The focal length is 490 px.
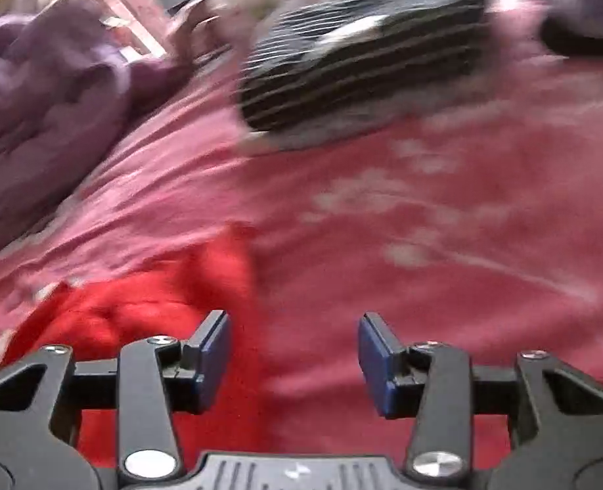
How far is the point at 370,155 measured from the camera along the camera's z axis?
303 millimetres

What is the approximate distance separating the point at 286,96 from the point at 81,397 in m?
0.277

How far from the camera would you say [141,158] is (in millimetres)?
573

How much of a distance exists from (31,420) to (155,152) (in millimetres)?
534

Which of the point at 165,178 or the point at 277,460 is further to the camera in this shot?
the point at 165,178

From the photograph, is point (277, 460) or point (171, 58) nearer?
point (277, 460)

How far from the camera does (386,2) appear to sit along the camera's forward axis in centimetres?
32.5

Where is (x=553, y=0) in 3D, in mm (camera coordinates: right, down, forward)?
(167, -156, 260)

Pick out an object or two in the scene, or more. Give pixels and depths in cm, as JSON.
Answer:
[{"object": "dark striped folded garment", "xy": [366, 53], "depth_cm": 29.1}, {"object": "red garment", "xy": [143, 309], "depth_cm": 27.8}, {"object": "pink bedsheet", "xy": [432, 211], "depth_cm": 24.3}]

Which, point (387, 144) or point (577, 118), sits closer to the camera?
point (577, 118)

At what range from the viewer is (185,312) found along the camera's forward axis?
0.876 ft

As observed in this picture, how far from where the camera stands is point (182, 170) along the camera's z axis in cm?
45.4

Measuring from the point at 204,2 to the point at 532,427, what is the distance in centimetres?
86.5

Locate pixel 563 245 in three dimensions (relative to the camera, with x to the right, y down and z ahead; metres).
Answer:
(0.112, 0.002, 0.188)

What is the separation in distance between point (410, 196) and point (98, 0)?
6.899 ft

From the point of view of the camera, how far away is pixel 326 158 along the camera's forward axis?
1.072ft

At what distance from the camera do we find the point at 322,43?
31.4 cm

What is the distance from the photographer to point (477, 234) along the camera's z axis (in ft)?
0.711
